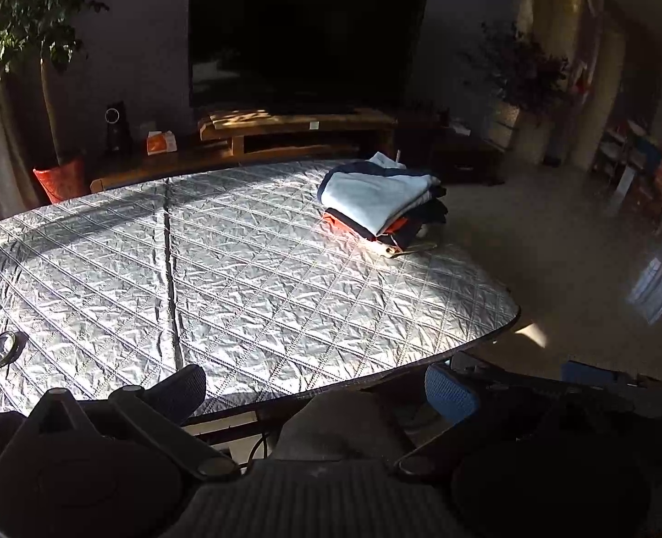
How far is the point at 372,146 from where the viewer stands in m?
1.600

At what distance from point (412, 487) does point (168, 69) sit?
147.7 cm

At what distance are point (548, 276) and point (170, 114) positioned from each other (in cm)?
189.0

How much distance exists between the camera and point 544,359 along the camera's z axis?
105.9cm

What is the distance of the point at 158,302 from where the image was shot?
505 millimetres

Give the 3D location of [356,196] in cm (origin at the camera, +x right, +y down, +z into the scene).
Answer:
(4.9, -13.8, 63.7)

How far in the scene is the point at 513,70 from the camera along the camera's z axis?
64.99 inches

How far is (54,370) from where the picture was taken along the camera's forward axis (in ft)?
1.221

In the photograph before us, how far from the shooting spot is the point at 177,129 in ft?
4.154

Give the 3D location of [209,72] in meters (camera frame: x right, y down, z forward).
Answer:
(-0.468, -0.789, 1.134)

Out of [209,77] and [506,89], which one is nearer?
[209,77]

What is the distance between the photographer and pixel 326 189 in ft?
2.209

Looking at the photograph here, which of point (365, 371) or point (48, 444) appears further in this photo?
point (365, 371)

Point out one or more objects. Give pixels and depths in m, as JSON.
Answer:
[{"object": "red pot", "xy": [60, 178], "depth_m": 0.970}, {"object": "dark TV", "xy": [304, 39], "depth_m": 1.199}, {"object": "wooden TV bench", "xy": [294, 131], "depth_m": 1.331}, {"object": "tissue box", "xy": [162, 141], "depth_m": 1.228}, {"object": "silver quilted table cover", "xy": [234, 268], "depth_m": 0.587}]

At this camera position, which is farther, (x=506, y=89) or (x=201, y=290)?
(x=506, y=89)

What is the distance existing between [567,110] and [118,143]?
11.795ft

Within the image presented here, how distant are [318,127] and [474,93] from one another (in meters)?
1.280

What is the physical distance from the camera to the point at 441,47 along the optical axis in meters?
1.615
